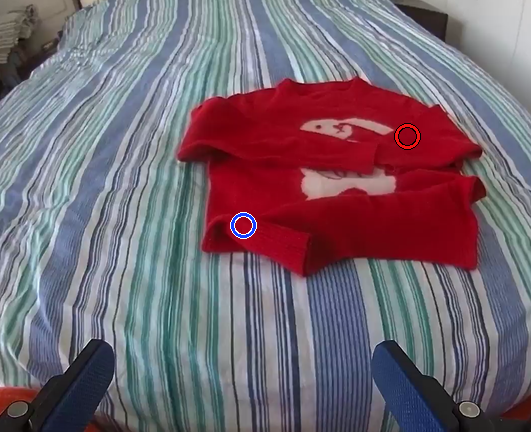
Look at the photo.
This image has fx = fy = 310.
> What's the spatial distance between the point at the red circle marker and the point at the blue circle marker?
approx. 285 mm
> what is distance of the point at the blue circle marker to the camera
approx. 331 mm
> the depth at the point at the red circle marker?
approx. 422 mm
